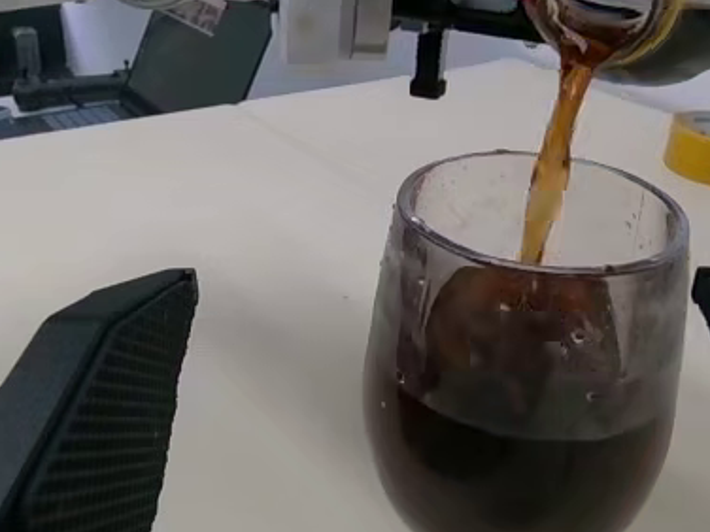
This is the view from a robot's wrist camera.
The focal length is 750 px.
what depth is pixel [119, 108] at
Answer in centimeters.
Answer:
about 96.8cm
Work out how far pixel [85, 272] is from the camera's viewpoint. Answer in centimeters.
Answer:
about 41.5cm
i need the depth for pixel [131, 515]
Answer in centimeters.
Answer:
about 7.8cm
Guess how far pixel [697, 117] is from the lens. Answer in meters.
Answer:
about 0.615m
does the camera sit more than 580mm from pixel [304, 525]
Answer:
no
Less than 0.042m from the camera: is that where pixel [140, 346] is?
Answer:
no
